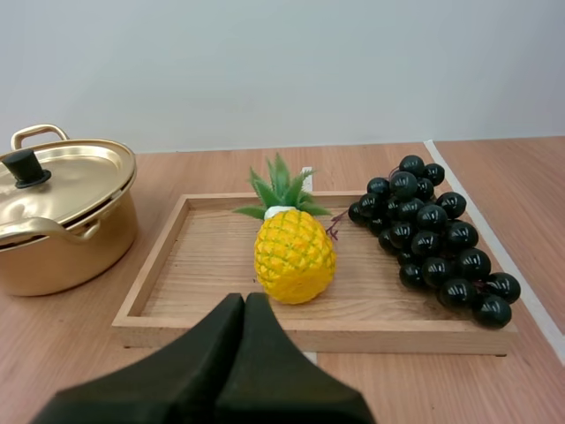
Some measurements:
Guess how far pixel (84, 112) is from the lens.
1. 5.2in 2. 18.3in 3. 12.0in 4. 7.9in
2
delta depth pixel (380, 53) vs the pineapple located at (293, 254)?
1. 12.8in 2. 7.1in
2
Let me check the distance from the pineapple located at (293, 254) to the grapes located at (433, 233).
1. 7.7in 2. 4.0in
2
